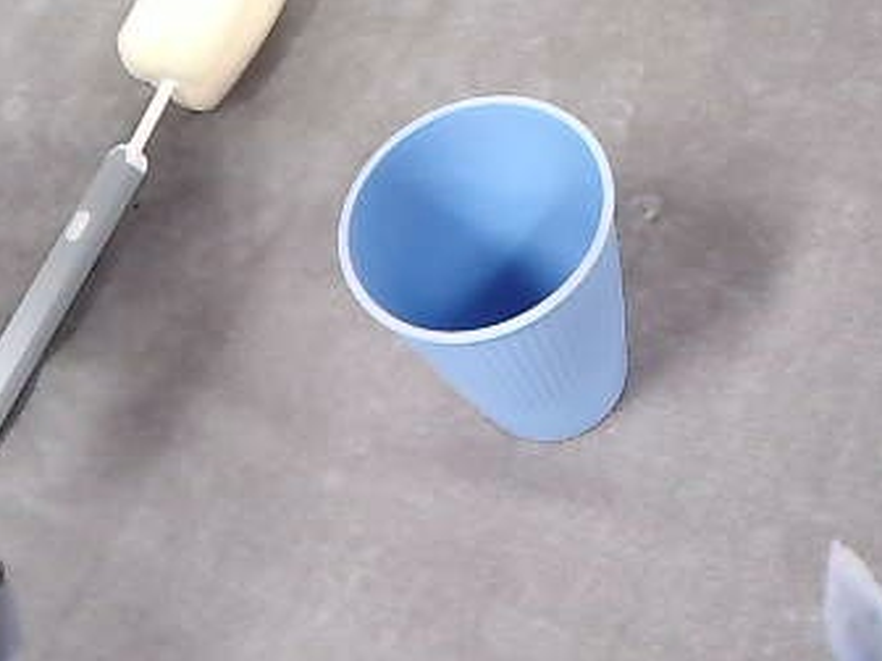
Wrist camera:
To bring the tool in line with the brush handle @ column 30, row 331, nudge it left.
The approach-axis offset between the TCP and the blue cup @ column 479, row 221 is 275 millimetres.
The left/right displacement of the blue cup @ column 479, row 221 relative to the tool tip is 16 millimetres to the right.
The axial distance from the jaws to the brush handle @ column 30, row 331 is 352 millimetres.
